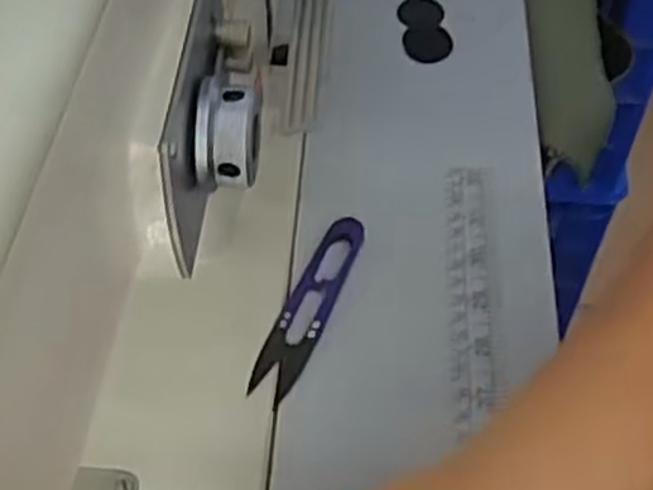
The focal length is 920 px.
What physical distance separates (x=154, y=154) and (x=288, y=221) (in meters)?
0.219

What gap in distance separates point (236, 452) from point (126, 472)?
46 millimetres

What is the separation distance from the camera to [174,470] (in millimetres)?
380

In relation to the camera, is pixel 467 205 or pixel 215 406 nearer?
pixel 215 406

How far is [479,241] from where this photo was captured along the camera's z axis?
0.455 meters

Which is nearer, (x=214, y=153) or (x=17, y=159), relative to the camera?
(x=17, y=159)

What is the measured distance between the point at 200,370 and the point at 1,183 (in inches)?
9.33

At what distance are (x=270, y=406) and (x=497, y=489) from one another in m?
0.154

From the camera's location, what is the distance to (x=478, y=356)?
0.415 meters

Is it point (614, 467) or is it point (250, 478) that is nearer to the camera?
point (614, 467)

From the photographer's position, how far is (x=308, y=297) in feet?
1.412

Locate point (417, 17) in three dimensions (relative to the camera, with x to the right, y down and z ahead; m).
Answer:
(0.055, -0.137, 0.553)

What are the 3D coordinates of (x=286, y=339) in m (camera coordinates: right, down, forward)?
(-0.018, 0.043, 0.417)

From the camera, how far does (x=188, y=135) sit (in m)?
0.300

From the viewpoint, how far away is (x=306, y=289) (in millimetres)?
433

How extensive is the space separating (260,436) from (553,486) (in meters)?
0.161

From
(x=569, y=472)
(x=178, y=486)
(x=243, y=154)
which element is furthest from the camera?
(x=178, y=486)

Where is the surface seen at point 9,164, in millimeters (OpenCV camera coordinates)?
(-63, -16, 181)

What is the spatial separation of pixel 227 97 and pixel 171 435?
16.0 cm

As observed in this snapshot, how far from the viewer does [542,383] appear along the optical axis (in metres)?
0.293

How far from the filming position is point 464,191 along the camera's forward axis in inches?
18.76

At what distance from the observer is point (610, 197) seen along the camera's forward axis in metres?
0.905

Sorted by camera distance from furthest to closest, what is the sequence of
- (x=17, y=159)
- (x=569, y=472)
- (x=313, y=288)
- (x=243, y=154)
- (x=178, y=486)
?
1. (x=313, y=288)
2. (x=178, y=486)
3. (x=243, y=154)
4. (x=569, y=472)
5. (x=17, y=159)
